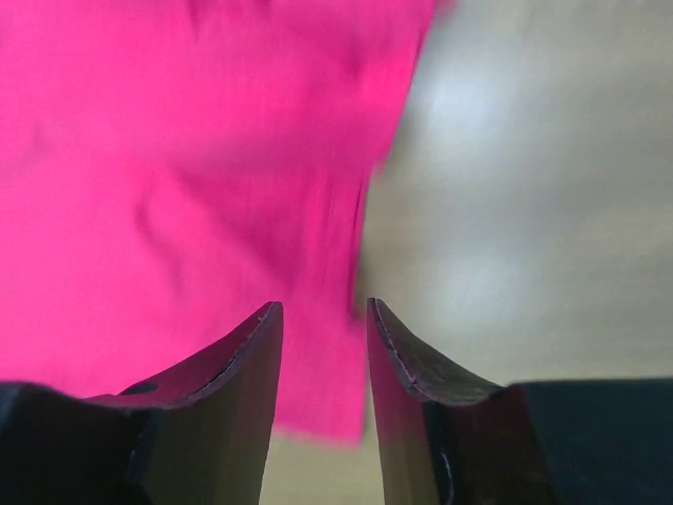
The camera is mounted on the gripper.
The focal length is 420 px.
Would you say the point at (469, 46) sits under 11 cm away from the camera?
No.
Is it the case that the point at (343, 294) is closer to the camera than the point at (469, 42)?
No.
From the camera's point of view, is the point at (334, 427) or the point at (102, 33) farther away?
The point at (334, 427).
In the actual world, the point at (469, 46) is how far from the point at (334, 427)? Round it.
21 cm.
